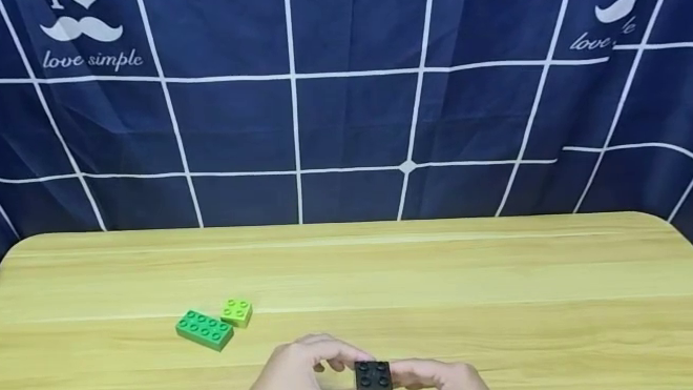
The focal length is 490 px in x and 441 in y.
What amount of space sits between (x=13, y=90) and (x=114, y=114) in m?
0.121

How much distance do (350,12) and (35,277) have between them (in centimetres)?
56.1

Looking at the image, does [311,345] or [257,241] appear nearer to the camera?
[311,345]

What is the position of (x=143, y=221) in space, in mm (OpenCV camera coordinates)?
(-307, 44, 711)

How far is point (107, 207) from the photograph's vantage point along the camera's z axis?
0.700 metres

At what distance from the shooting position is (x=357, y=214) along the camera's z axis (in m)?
0.764

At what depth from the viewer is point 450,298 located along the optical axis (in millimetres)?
646

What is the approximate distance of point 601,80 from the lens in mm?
667

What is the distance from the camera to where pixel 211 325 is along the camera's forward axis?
0.569 m

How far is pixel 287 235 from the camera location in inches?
28.65

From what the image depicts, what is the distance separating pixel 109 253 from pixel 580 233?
0.712m

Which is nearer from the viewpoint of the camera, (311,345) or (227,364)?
(311,345)

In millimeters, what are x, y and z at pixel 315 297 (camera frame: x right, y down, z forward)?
(-41, 149, 628)

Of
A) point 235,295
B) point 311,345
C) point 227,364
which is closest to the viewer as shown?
point 311,345

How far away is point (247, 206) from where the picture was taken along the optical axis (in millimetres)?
732

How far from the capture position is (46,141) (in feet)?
2.008

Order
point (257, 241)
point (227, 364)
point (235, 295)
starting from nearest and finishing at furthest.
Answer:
point (227, 364) → point (235, 295) → point (257, 241)

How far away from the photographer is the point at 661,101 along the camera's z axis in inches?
27.36

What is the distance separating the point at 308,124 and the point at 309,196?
0.139 metres

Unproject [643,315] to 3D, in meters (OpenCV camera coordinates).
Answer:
(0.372, 0.170, 0.643)

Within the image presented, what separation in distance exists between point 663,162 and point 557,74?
0.255m

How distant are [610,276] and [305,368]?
49.8cm

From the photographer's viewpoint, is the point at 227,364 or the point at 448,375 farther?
the point at 227,364
